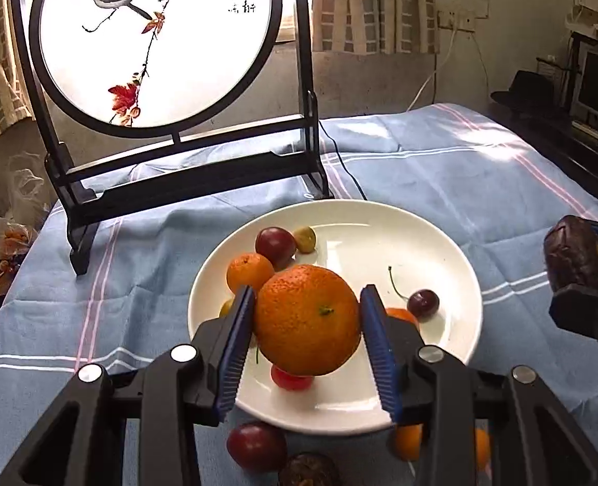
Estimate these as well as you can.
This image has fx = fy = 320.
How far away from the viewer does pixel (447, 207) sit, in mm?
Roughly 391 mm.
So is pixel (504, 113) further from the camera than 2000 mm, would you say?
Nope.
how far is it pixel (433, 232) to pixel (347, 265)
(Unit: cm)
Best guess: 9.6 cm.
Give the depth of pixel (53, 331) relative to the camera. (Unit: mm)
I'd say 266 mm.
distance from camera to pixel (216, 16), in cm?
28.2 cm.
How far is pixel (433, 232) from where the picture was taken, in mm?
Approximately 307 mm.
